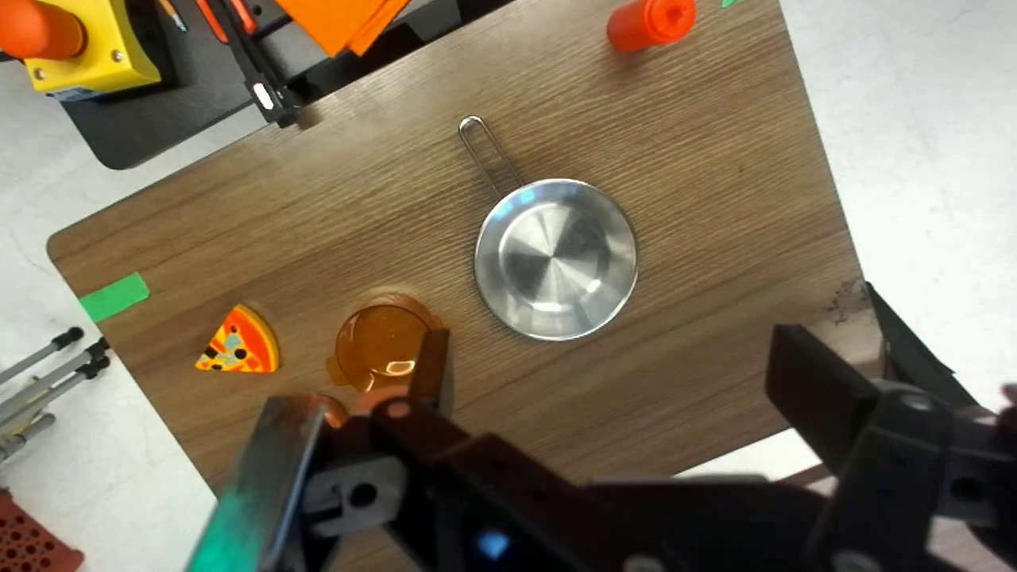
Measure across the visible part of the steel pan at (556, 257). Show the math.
Actual span ≈ 12.1 cm
Opposite edges: (479, 232), (625, 216)
Apparent span = sqrt((625 - 479)^2 + (232 - 216)^2) = 147 px
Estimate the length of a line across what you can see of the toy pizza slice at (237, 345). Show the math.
Actual span ≈ 5.9 cm
Opposite edges: (236, 372), (240, 305)
Apparent span = sqrt((240 - 236)^2 + (372 - 305)^2) = 67 px
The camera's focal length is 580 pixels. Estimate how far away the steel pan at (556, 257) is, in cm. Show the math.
Depth = focal length * actual span / apparent span = 580 * 12.1 / 147 = 47.7 cm
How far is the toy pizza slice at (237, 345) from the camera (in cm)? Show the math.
Depth = focal length * actual span / apparent span = 580 * 5.9 / 67 = 51.1 cm
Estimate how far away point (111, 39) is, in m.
0.391
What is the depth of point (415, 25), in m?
0.480
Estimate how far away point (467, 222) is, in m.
0.493
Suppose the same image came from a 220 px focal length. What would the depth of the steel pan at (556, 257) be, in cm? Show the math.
Depth = focal length * actual span / apparent span = 220 * 12.1 / 147 = 18.1 cm
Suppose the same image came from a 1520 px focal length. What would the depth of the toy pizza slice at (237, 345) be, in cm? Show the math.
Depth = focal length * actual span / apparent span = 1520 * 5.9 / 67 = 133.9 cm
